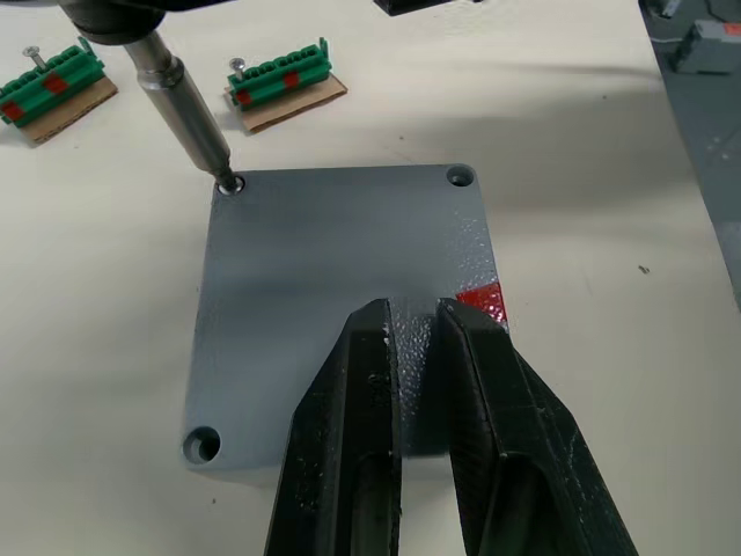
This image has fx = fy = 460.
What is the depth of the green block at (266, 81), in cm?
21.0
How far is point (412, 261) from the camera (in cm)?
11.0
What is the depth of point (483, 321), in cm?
8.6
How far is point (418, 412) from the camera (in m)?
0.09
